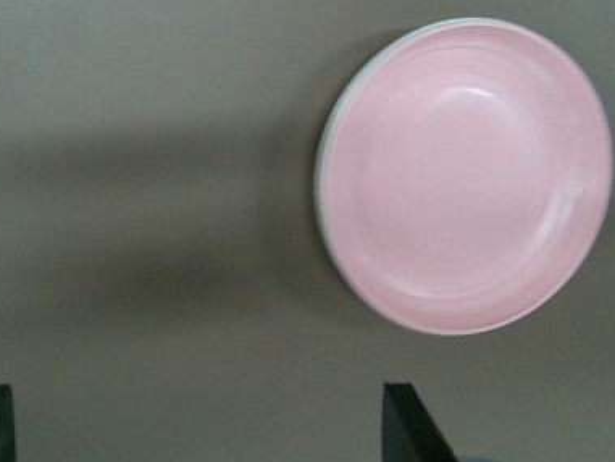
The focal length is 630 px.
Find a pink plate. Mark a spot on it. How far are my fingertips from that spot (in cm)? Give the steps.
Where the fingertips would meet: at (199, 397), depth ~ 16.4 cm
Pink plate: at (465, 157), depth ~ 40.8 cm
Forward = object depth - fingertip depth = 40.8 - 16.4 = 24.4 cm
Right of the fingertips ~ 15.8 cm
Down from the fingertips ~ -6.4 cm
Distance = sqrt(forward**2 + right**2 + down**2) = sqrt(24.4**2 + 15.8**2 + (-6.4)**2) = 29.8 cm
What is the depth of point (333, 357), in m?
0.424
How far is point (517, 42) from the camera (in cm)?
38.7
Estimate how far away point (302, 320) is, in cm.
41.4
